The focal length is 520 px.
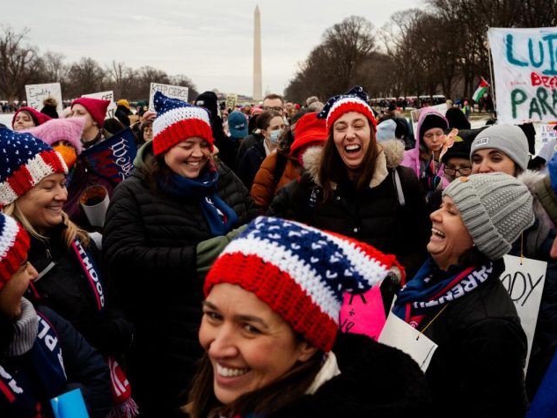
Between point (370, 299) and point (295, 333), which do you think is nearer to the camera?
point (295, 333)

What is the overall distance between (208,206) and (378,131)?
157 inches

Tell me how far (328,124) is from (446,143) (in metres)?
1.46

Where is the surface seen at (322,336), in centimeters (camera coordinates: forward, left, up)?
(147, -12, -36)

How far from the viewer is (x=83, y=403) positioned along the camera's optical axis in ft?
5.78

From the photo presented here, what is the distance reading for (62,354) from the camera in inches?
85.5

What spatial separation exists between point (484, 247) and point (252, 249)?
1.17m

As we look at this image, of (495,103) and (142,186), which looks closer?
(142,186)

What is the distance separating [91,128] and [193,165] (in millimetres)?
2387

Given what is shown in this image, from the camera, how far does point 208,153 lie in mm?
3041

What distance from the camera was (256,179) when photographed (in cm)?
474

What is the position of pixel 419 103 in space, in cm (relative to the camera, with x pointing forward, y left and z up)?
(5650, -1522, 1142)

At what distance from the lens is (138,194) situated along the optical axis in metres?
2.79

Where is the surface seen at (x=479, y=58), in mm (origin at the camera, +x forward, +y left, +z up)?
(47833, -18331, 13749)

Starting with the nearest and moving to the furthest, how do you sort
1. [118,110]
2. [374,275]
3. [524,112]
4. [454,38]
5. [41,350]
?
[374,275]
[41,350]
[524,112]
[118,110]
[454,38]

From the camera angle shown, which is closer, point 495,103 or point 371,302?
point 371,302

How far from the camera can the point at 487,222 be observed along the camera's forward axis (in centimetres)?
219

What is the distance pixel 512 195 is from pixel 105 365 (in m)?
1.92

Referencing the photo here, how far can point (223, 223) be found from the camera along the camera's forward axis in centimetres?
295

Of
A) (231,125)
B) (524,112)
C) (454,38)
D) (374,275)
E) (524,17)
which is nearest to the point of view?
(374,275)

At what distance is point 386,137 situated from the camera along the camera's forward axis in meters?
6.35

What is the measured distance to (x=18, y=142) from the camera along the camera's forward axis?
2.59m

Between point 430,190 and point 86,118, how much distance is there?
3.20m
